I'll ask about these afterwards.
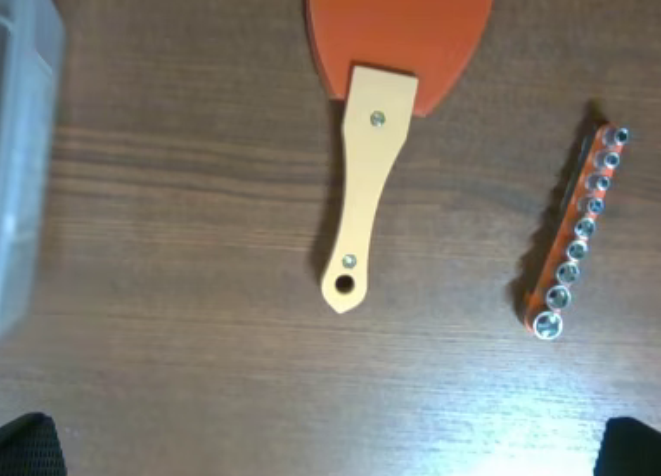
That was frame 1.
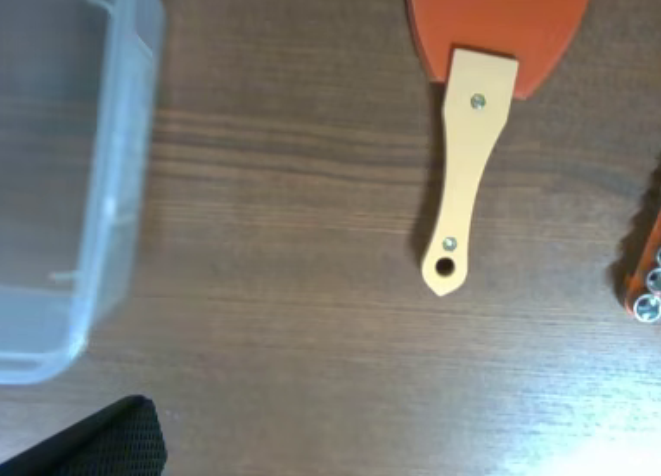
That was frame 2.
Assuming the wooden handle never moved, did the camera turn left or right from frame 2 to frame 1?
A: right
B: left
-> A: right
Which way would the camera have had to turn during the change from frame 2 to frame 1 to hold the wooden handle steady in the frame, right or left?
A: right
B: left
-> B: left
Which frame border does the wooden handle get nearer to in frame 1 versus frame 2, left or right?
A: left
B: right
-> A: left
